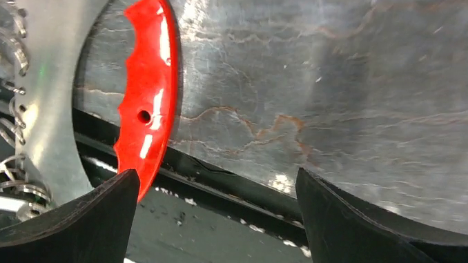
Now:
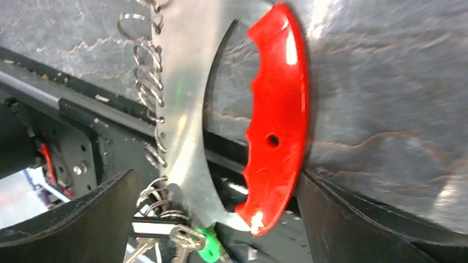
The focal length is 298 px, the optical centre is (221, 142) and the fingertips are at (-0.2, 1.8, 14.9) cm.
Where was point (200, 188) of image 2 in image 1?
[65, 166]
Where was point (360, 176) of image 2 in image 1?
[198, 144]
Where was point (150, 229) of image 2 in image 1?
out of view
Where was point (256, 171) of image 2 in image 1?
[127, 145]
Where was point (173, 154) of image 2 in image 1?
[34, 130]
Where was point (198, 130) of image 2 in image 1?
[66, 104]
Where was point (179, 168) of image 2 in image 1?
[40, 144]
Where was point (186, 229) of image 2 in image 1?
[40, 209]
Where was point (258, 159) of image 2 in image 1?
[129, 134]
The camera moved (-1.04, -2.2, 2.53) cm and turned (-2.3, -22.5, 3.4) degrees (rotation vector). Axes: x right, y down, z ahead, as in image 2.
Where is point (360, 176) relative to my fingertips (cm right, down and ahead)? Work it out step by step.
Match in image 1: (198, 144)
Lens distortion: small
Corrected for the turn = (198, 144) rotated by (2.3, 22.5, -3.4) degrees = (318, 129)
Parallax in y = 129 - 176 = -47 px
Pixels from centre = 129 - 142 = -13 px
Depth = (focal length * move down - pixels from centre * move ahead) / parallax = (298 * (-2.2) - (-13) * 2.53) / (-47) = (-655.6 - (-32.89)) / (-47) = -622.71 / (-47) = 13.2 cm
Right of the camera = (x - centre x) * depth / focal length = (360 - 221) * 13.2 / 298 = 6.2 cm
Down from the camera = (y - centre y) * depth / focal length = (176 - 142) * 13.2 / 298 = 1.5 cm
From the fingertips = (right, down, depth) - fingertips = (6.2, 1.5, 13.2) - (-0.2, 1.8, 14.9) = (6.4, -0.3, -1.7) cm
Would closing now pinch that exact spot? no
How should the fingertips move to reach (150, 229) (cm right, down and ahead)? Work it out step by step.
Match in image 1: out of view, so can't triangulate
Estimated depth ≈ 18.9 cm
Right of the camera = (x - centre x) * depth / focal length = (150 - 221) * 18.9 / 298 = -4.5 cm
Down from the camera = (y - centre y) * depth / focal length = (229 - 142) * 18.9 / 298 = 5.5 cm
From the fingertips = (right, down, depth) - fingertips = (-4.5, 5.5, 18.9) - (-0.2, 1.8, 14.9) = (-4.3, 3.7, 4.0) cm
Would closing now pinch that exact spot? no
